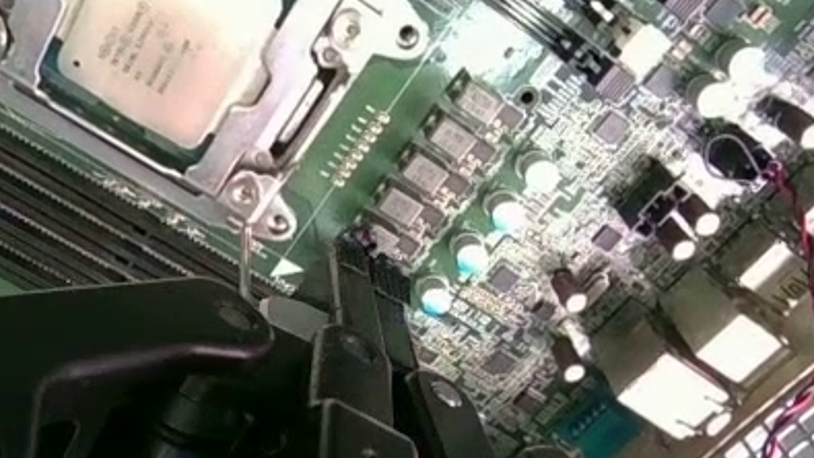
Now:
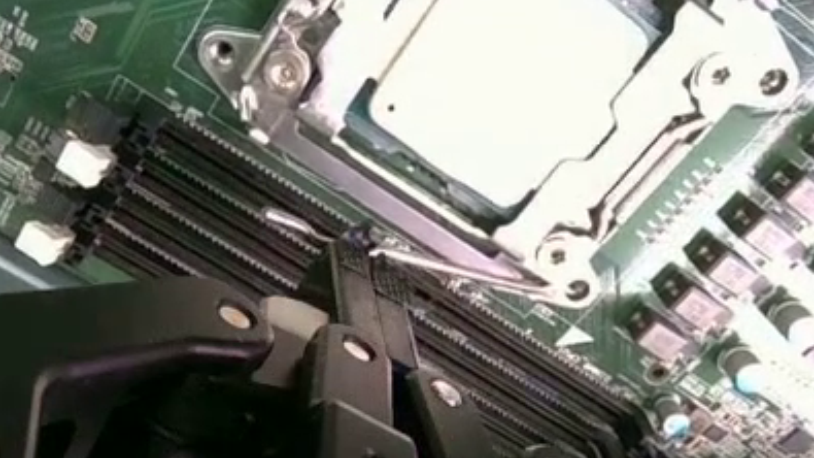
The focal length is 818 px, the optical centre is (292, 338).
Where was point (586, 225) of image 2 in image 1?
[266, 164]
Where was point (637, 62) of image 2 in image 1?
[277, 20]
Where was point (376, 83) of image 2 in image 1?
[60, 42]
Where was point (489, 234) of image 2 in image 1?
[183, 173]
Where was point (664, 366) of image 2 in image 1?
hidden
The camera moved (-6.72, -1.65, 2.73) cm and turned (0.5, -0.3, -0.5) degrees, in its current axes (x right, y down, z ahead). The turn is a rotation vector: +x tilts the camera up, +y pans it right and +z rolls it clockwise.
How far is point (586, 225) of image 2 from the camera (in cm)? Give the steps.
Same point in image 1: (266, 164)
Lens distortion: small
Without the rotation = (266, 164) rotated by (-0.5, 0.3, 0.5) degrees = (272, 171)
Shift in x = 272 - 586 = -314 px
Pixels from centre = 272 - 292 = -20 px
Depth = (focal length · move right - pixels from centre · move ahead) / shift = (818 · (-6.72) - (-20) · 2.73) / (-314) = (-5496.96 - (-54.6)) / (-314) = -5442.36 / (-314) = 17.3 cm
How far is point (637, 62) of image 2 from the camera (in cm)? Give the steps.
Same point in image 1: (277, 20)
Lens distortion: small
Without the rotation = (277, 20) rotated by (-0.5, 0.3, 0.5) degrees = (284, 28)
Shift in x = 284 - 637 = -353 px
Pixels from centre = 284 - 292 = -8 px
Depth = (focal length · move right - pixels from centre · move ahead) / shift = (818 · (-6.72) - (-8) · 2.73) / (-353) = (-5496.96 - (-21.84)) / (-353) = -5475.12 / (-353) = 15.5 cm
